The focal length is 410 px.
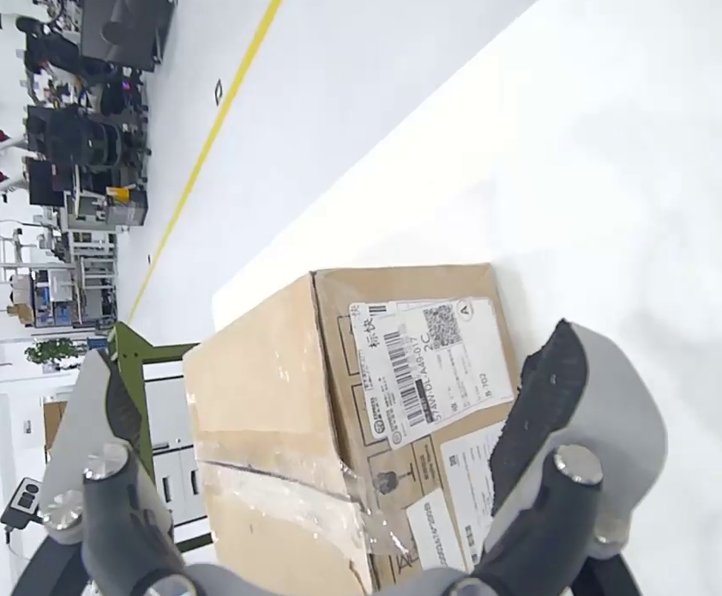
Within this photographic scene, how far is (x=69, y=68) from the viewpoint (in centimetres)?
315.7

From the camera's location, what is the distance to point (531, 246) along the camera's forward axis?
0.968ft

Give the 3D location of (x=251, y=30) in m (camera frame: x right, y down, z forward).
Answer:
(-0.567, -1.361, 2.100)

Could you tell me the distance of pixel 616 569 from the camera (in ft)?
0.232

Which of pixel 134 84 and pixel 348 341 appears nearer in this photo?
pixel 348 341

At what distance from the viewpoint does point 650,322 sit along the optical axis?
23.7 centimetres

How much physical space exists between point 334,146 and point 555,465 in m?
1.606

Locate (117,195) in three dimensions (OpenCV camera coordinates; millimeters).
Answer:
(-2195, -917, 3556)

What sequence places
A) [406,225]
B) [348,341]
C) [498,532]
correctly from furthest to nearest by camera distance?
[406,225] → [348,341] → [498,532]

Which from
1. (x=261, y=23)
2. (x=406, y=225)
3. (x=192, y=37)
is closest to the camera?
(x=406, y=225)

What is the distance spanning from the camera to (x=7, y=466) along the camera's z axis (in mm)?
4815

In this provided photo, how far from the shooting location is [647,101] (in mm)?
231

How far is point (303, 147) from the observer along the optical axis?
1744mm

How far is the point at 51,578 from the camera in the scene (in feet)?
0.202

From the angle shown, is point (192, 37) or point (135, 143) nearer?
point (192, 37)

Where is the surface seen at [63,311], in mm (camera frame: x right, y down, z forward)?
(-3768, 161, 4833)

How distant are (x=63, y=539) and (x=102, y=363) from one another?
0.045 metres

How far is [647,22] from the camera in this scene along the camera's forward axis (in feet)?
0.747

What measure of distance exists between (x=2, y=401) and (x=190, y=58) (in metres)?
5.296

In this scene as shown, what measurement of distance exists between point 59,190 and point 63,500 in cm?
435.9

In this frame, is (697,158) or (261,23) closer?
(697,158)

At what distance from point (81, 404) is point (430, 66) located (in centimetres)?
131.0

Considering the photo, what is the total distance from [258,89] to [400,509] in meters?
2.286
